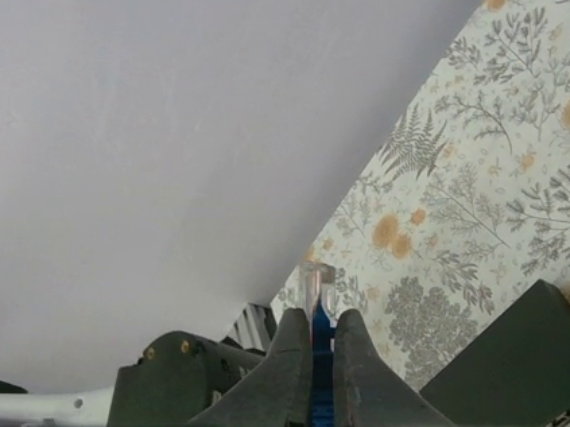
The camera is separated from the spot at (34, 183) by 756 millimetres.
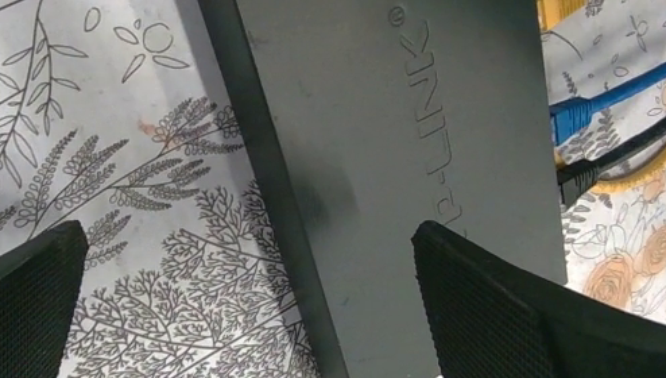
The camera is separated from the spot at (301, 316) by 201 millimetres.
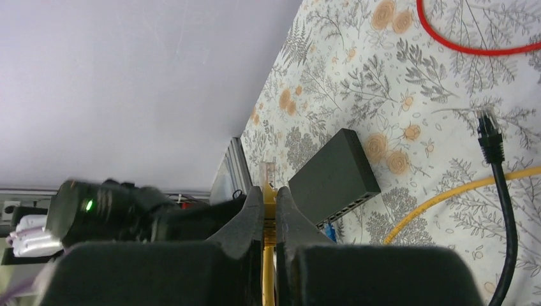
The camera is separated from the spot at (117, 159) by 816 millimetres.
